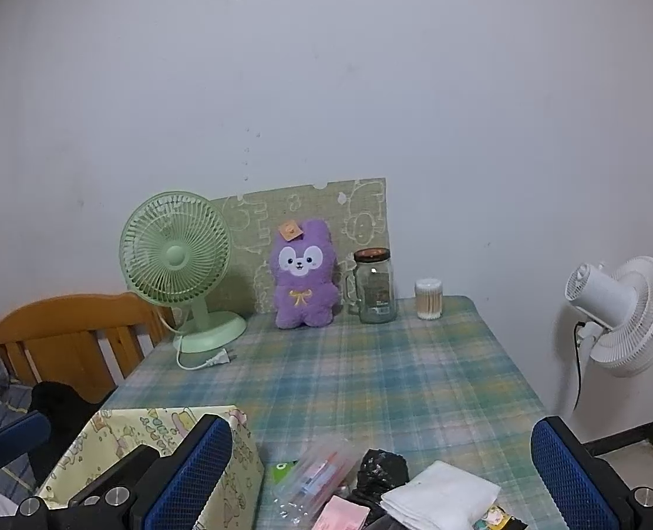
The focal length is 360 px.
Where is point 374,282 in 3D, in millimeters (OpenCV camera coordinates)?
(95, 33, 704)

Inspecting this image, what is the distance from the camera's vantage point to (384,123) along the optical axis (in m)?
0.73

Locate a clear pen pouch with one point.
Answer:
[313, 478]

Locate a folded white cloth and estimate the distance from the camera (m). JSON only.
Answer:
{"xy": [440, 502], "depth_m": 0.226}

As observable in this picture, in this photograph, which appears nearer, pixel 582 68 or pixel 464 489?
pixel 464 489

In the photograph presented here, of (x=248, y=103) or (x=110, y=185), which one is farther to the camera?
(x=110, y=185)

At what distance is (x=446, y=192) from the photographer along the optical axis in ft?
2.48

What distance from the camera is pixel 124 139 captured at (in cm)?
77.7

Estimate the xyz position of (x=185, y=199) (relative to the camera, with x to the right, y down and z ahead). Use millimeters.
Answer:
(-255, -122, 615)

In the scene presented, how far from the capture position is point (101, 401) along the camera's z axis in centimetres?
93.5

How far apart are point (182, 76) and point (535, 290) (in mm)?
1010

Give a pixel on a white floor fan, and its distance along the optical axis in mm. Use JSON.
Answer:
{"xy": [625, 317], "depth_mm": 573}

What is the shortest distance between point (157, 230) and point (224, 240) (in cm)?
13.1

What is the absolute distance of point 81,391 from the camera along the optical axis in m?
0.94

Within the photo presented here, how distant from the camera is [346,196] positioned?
0.78m

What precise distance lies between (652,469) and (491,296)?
1.02m

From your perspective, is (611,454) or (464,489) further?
(611,454)

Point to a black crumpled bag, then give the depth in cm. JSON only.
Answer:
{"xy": [381, 469], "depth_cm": 29.3}

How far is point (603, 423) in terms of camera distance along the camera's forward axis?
2.903 feet

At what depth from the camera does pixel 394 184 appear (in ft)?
2.51

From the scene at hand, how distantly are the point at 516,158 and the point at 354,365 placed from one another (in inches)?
22.89
